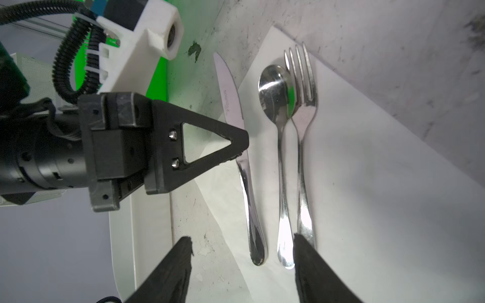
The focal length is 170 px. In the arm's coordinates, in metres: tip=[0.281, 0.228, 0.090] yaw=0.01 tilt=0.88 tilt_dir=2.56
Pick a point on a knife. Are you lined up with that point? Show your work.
Knife: pixel (231, 104)
Spot straight below the gripper: (297, 207)
Error right in the image ~ -0.051 m
Error up in the image ~ 0.087 m
Image right, in the arm's axes = (cos(yaw), sin(yaw)) = (cos(0.01), sin(0.01)) = (1.000, 0.010)
Image up, in the arm's axes = (-sin(yaw), cos(yaw)) = (-0.010, 1.000)
Move = error right * image right + error up * image up = -0.051 * (1.000, 0.010) + 0.087 * (-0.010, 1.000) = (-0.052, 0.086) m
Target = tip + move = (0.281, 0.228) + (-0.052, 0.086) = (0.229, 0.314) m
Distance to move = sqrt((-0.052)**2 + 0.086**2) = 0.100 m
Lined up (within 0.02 m)? 0.100 >= 0.02, so no
